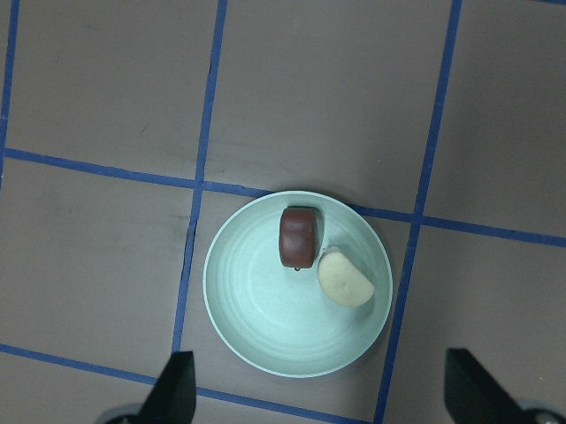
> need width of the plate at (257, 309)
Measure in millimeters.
I'd put it at 201 millimeters.
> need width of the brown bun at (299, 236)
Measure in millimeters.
I'd put it at 41 millimeters.
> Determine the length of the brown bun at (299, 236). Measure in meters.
I'd put the brown bun at (299, 236) at 0.065 meters.
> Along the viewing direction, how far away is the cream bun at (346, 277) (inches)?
The cream bun at (346, 277) sits about 16.2 inches away.
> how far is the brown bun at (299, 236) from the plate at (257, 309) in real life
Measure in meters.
Approximately 0.109 meters.
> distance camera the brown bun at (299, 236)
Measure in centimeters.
That's 41.2 centimeters.
